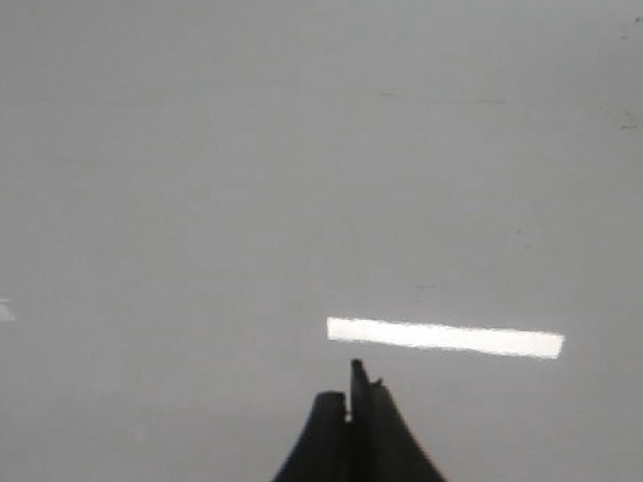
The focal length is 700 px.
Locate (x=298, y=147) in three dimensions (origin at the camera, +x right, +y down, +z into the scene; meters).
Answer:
(-0.012, -0.048, 0.359)

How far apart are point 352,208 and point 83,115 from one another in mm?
150

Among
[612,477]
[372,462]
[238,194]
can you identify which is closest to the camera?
[372,462]

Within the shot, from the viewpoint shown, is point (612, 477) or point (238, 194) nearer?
point (612, 477)

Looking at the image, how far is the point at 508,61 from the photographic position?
0.36 m

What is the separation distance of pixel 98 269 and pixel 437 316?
0.17 m

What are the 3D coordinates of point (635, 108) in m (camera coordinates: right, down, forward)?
(0.155, -0.065, 0.344)

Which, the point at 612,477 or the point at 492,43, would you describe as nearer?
the point at 612,477

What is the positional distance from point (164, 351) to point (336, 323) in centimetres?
8.5

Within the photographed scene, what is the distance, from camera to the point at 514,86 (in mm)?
353

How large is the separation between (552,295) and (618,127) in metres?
0.09

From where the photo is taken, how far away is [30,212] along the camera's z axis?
1.202ft

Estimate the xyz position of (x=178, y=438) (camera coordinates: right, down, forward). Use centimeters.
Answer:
(-6.8, 9.4, 33.6)

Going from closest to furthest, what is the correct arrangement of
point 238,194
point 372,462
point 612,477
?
point 372,462 → point 612,477 → point 238,194

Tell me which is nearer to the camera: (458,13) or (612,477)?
(612,477)

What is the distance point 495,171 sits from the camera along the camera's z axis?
0.35m

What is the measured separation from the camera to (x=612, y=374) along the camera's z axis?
321 millimetres

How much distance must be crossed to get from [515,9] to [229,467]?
269 millimetres

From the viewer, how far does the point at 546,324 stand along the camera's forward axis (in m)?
0.33

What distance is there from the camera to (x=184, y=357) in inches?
13.54

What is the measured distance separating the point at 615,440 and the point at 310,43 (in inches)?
9.63

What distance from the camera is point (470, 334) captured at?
0.33m

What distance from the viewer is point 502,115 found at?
35.1cm
